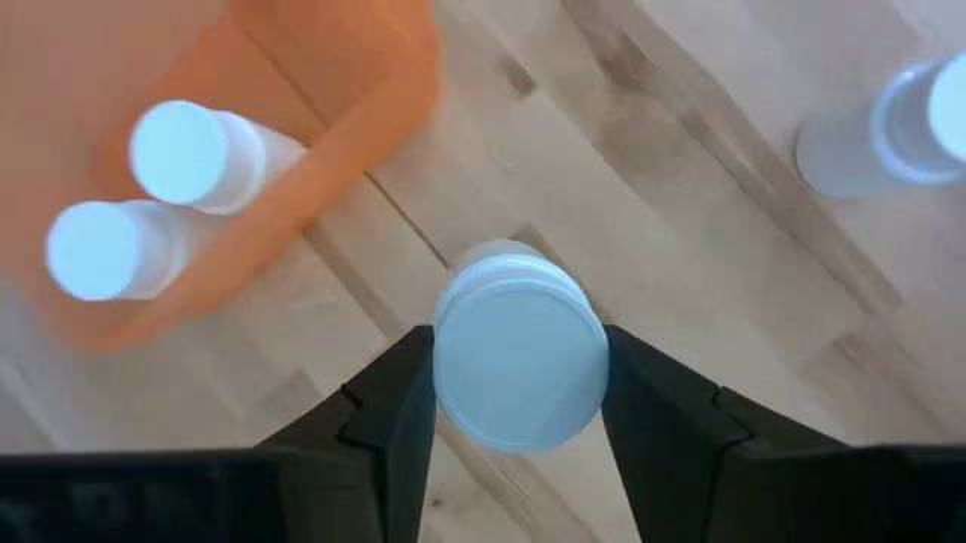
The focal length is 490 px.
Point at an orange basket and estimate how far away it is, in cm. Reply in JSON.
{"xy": [320, 67], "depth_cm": 23.6}
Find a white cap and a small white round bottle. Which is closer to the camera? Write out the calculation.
White cap: at (521, 362), depth ~ 9.4 cm
Small white round bottle: at (209, 157), depth ~ 16.6 cm
Comparison: 9.4 < 16.6
Closer: white cap
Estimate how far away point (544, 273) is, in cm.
10.0
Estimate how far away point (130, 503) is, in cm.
3.5
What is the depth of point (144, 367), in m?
0.252
